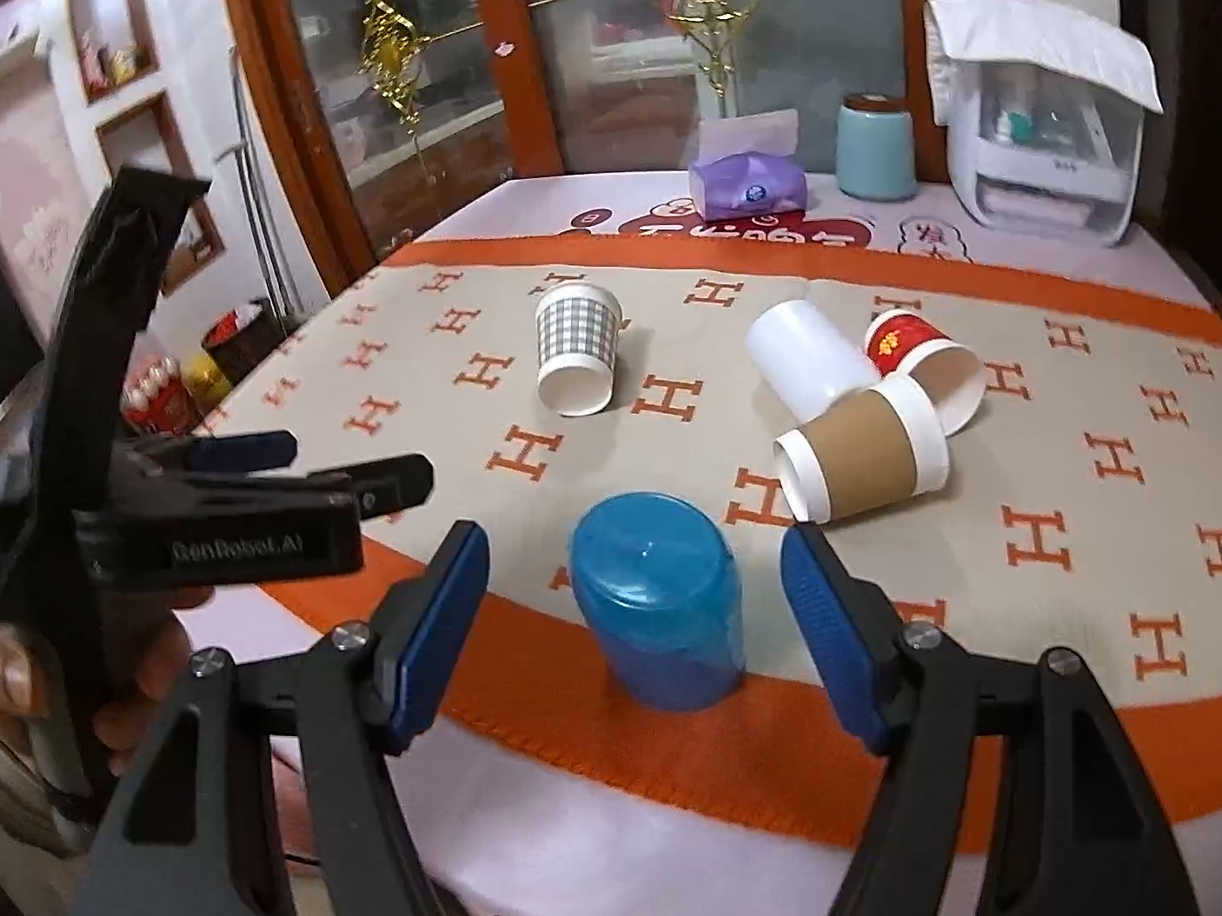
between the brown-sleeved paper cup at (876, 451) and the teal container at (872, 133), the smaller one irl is the brown-sleeved paper cup.
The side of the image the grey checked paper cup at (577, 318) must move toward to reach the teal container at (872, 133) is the right.
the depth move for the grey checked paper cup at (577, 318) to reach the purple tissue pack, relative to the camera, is farther
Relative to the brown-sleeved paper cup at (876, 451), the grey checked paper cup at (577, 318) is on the left in the image.
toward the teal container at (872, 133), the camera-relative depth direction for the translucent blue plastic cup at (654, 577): farther
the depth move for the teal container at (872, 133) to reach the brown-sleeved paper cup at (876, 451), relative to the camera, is closer
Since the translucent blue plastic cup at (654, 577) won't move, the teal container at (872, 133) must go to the left in the image to meet it.
